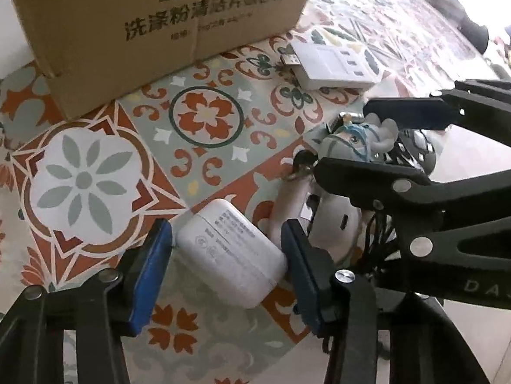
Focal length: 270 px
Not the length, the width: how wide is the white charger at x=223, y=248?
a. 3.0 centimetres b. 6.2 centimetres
a. 3.0 centimetres
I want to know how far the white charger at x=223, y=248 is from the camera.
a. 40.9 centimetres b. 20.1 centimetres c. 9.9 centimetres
c. 9.9 centimetres
